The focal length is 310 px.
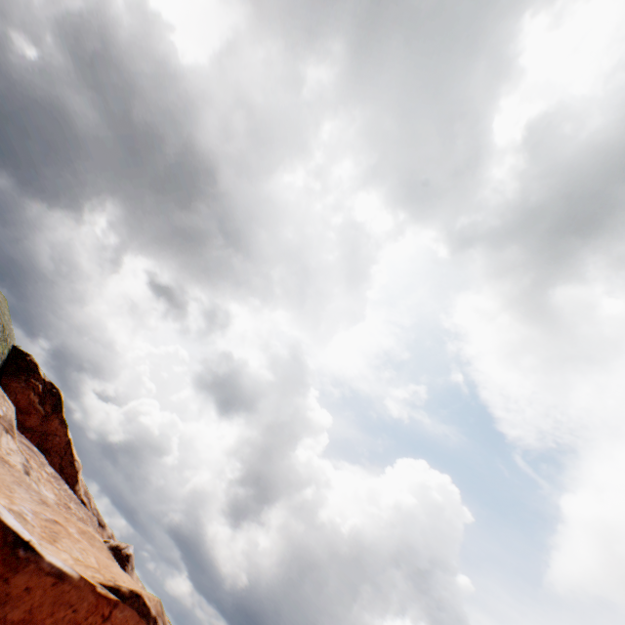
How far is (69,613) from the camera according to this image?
9.23m

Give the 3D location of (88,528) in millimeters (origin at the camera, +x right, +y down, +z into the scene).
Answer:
(-10724, 10350, 14953)

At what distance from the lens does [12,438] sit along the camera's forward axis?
18016mm

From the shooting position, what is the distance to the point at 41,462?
32.5 m

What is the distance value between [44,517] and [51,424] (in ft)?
146

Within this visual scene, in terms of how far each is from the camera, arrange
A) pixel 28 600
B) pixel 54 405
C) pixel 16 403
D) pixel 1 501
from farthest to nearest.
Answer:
1. pixel 54 405
2. pixel 16 403
3. pixel 1 501
4. pixel 28 600

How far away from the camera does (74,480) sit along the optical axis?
4706cm

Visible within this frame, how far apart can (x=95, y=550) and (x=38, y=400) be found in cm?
4533

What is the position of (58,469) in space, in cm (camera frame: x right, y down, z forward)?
(-3689, 2273, 4531)

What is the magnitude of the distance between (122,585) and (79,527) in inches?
191

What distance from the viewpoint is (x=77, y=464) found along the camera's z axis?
4781 cm

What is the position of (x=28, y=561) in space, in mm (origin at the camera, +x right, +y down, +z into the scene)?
(-7794, 6829, 8586)

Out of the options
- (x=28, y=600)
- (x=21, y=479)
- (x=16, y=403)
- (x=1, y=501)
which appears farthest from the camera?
(x=16, y=403)

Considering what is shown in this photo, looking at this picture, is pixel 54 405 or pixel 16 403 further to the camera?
pixel 54 405

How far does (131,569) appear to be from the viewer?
25.2 m

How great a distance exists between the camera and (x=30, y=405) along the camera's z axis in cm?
4512

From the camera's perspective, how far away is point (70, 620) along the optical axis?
30.4ft

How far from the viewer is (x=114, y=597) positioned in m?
10.4

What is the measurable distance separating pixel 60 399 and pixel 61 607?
5014cm

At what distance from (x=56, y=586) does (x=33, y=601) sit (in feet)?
1.65

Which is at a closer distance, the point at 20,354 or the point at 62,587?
the point at 62,587

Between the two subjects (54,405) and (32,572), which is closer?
(32,572)

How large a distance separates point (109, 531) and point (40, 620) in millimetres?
60207
